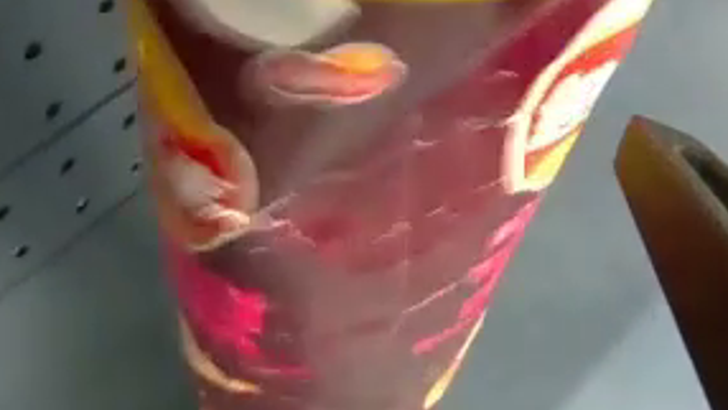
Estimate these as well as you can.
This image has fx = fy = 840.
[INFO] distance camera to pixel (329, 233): 104 mm
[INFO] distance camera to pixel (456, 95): 84 mm
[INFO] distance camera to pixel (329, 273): 112 mm
